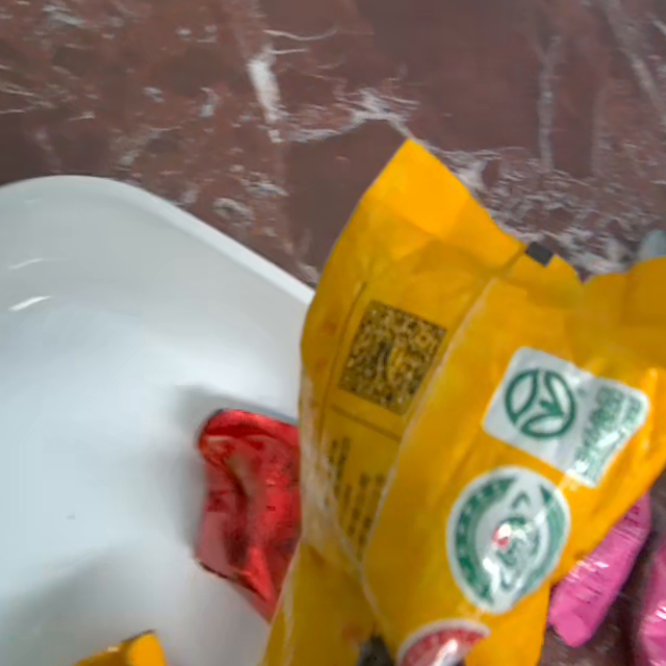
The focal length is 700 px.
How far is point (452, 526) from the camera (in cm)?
8.2
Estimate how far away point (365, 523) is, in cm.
8.7
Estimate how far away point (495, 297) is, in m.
0.091
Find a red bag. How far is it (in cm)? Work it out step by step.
Pixel: (245, 441)
Edges: (247, 593), (250, 412)
Size in pixels = √((250 - 247)² + (593 - 412)²) = 181 px
Physical size ≈ 6.7 cm
Distance from the camera = focal length · physical size / size in pixels = 700 · 6.7 / 181 = 25.9 cm
